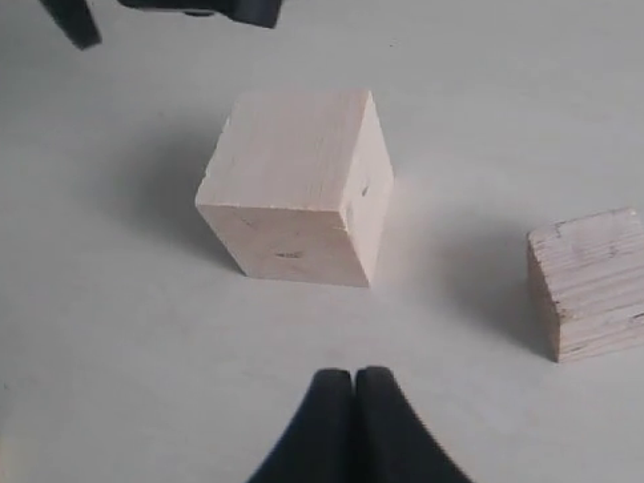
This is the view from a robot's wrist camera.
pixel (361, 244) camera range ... 35 centimeters
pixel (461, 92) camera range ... 44 centimeters
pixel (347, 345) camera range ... 36 centimeters
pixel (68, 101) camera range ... 54 centimeters
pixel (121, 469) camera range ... 36 centimeters
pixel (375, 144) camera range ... 37 centimeters
